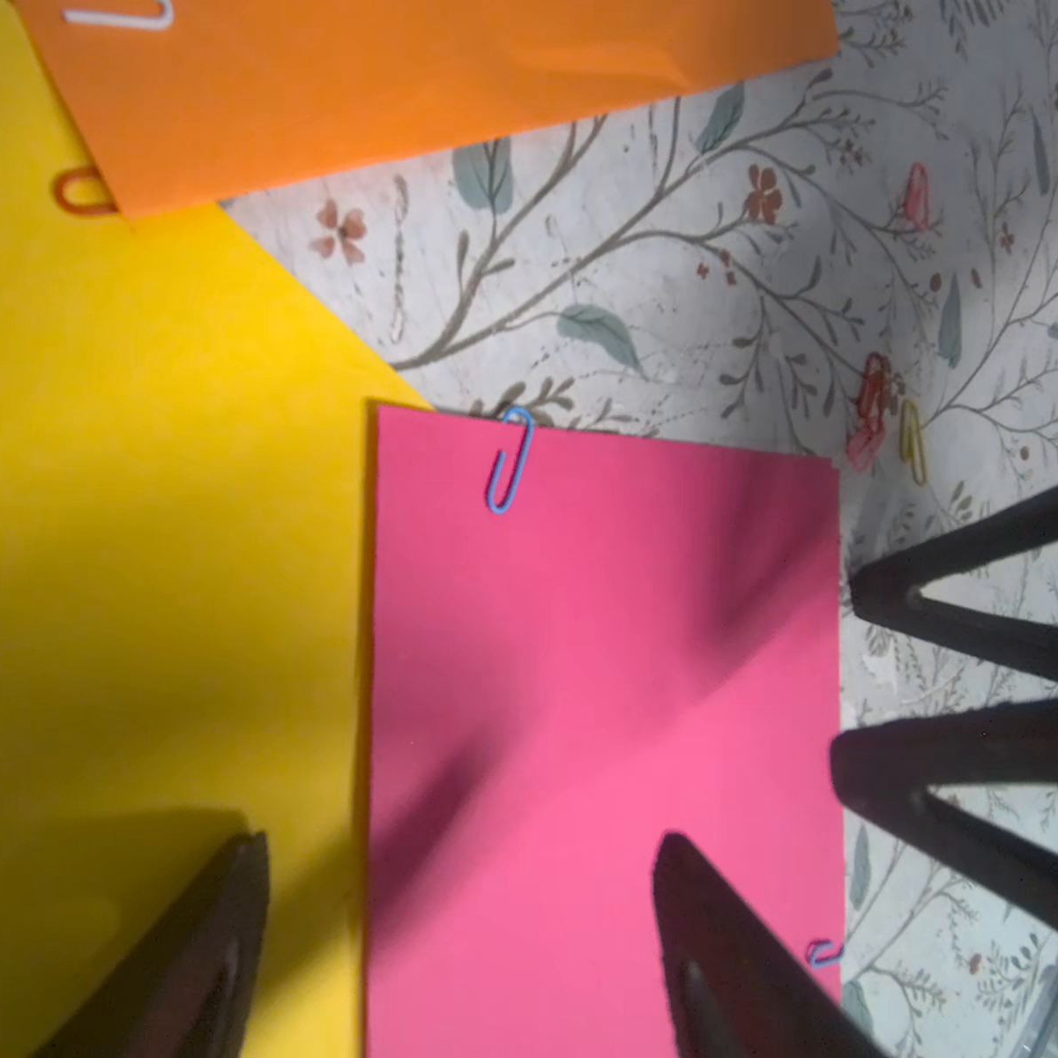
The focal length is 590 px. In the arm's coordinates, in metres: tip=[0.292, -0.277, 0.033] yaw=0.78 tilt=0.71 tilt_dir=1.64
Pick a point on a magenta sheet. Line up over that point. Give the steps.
Magenta sheet: pixel (598, 686)
Where the gripper would land: (408, 821)
Gap right in the image ≈ 0.046 m
Gap up in the image ≈ 0.018 m
Image right, in the arm's axes = (cos(yaw), sin(yaw)) = (cos(0.78), sin(0.78)) = (0.711, 0.703)
Image up, in the arm's axes = (-sin(yaw), cos(yaw)) = (-0.703, 0.711)
Move = gap right × image right + gap up × image up = 0.046 × (0.711, 0.703) + 0.018 × (-0.703, 0.711) = (0.020, 0.045) m
Target = tip + move = (0.292, -0.277) + (0.020, 0.045) = (0.312, -0.232) m
Distance to move = √(0.020² + 0.045²) = 0.049 m
Lined up to begin with (within 0.02 m)? 0.049 ≥ 0.02, so no
